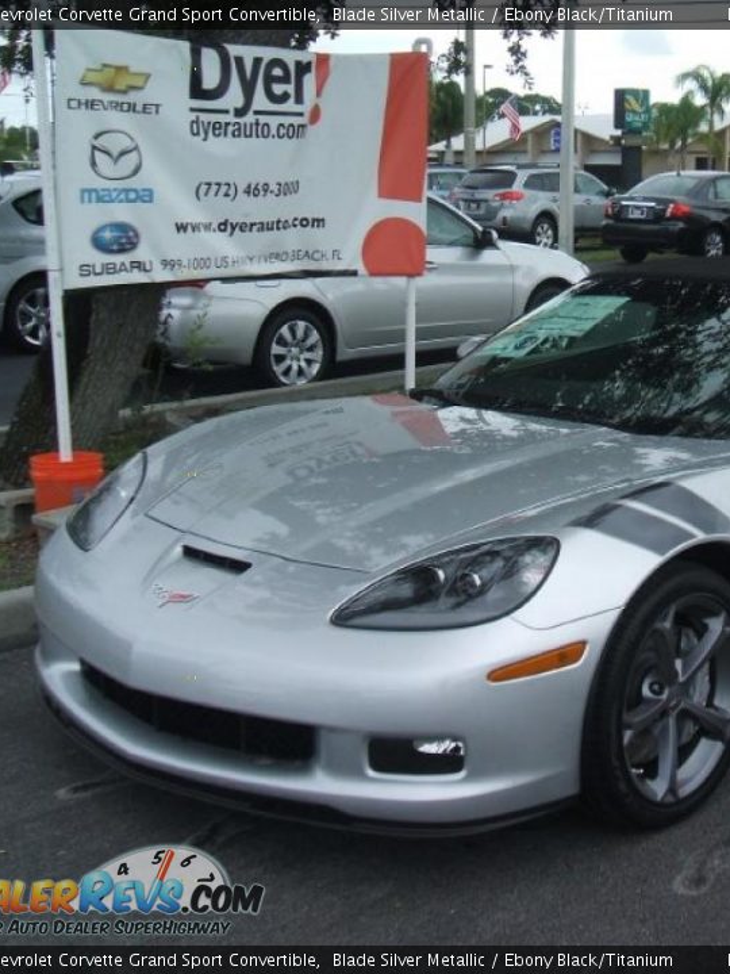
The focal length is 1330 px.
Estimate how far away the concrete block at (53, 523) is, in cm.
527.0
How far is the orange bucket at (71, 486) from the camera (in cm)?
542.2
